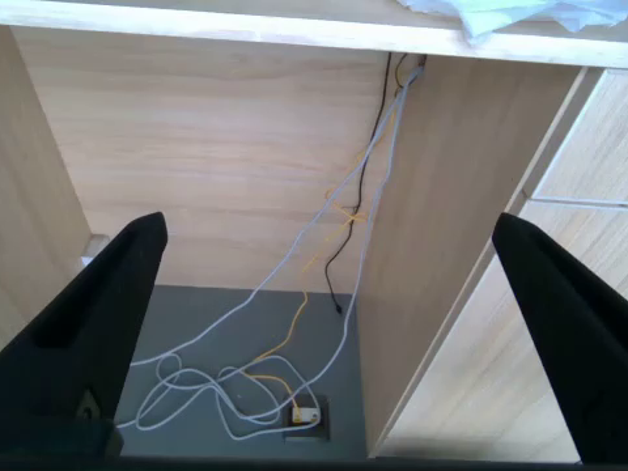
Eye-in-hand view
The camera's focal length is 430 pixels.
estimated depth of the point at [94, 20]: 0.298 meters.
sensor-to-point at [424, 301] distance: 0.663 meters.
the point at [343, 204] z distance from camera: 1.001 meters.
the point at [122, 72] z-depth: 0.806 meters.
